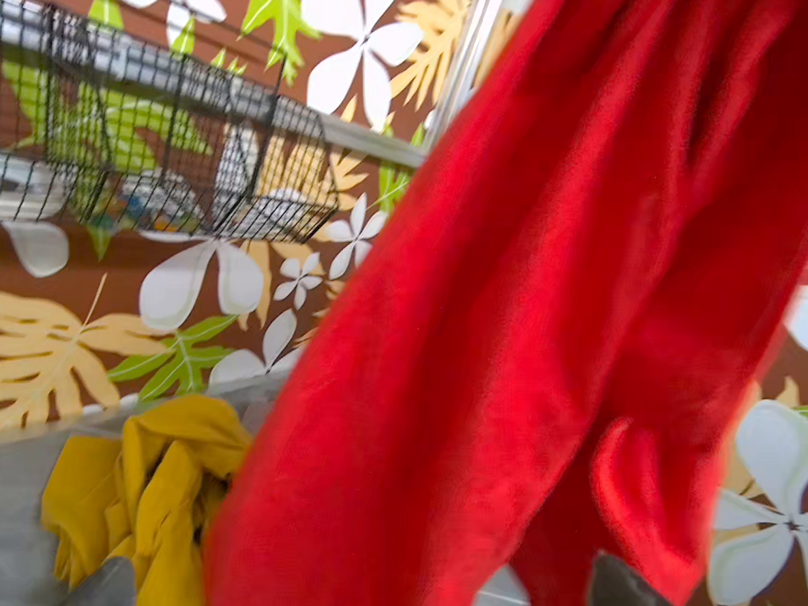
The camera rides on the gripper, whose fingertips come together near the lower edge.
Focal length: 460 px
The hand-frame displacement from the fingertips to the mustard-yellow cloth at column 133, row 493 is 17.7cm to the left, 18.7cm down and 21.1cm forward.
